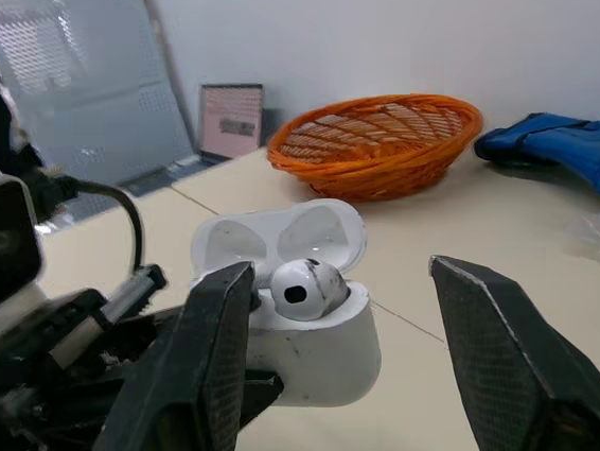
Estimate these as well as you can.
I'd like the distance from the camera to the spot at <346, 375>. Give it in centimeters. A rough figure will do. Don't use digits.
Eleven centimetres.
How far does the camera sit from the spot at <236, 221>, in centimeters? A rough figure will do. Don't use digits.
Thirteen centimetres.
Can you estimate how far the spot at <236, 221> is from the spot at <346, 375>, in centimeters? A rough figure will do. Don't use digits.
Five centimetres.
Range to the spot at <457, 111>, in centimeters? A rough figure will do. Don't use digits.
Fifty-seven centimetres.
